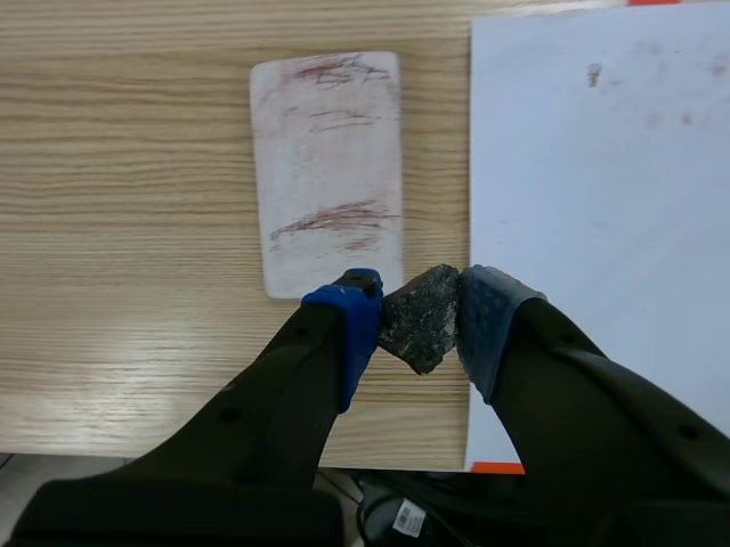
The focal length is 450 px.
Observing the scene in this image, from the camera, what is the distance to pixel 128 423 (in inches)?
9.06

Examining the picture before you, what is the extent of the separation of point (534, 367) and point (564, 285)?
0.116 metres

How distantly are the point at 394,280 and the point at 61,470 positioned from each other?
0.686ft

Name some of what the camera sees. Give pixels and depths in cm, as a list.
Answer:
- white paper sheet (605, 205): 19.1 cm
- white streak plate (327, 170): 18.5 cm
- dark grey mineral (419, 332): 12.9 cm

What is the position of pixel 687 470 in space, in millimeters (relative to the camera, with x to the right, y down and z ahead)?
(43, 26, 61)

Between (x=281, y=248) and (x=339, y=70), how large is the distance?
0.250 ft

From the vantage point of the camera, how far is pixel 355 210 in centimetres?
18.7

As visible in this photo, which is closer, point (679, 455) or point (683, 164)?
point (679, 455)

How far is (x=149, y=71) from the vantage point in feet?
0.645

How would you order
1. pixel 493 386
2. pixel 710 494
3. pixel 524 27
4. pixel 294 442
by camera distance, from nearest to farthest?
pixel 710 494 < pixel 294 442 < pixel 493 386 < pixel 524 27

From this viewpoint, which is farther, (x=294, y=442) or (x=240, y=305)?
(x=240, y=305)

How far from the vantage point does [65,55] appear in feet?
0.652

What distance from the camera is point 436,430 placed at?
8.51 inches

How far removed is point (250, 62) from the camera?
192mm

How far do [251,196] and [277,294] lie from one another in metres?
0.047

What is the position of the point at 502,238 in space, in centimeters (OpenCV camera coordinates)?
(5.8, -1.9, 19.7)

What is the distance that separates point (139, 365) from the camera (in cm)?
22.4

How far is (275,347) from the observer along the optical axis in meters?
0.095
